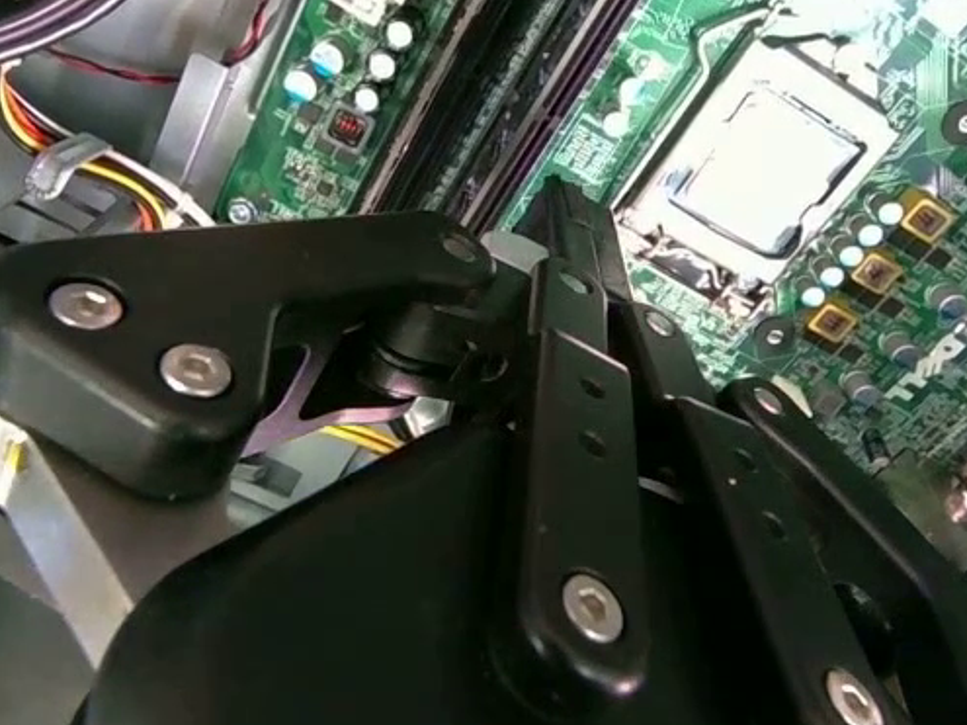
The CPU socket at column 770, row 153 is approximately 5.6cm in width.
